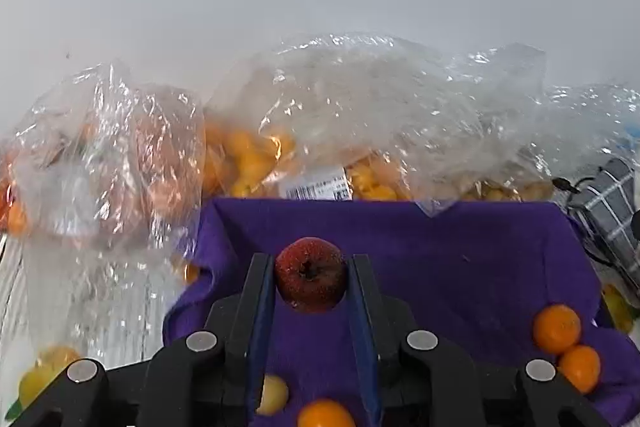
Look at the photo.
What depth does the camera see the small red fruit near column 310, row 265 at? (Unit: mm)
About 112 mm
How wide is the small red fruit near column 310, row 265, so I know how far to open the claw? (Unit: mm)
About 20 mm
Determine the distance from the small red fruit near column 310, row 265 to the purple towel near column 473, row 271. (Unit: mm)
About 250 mm
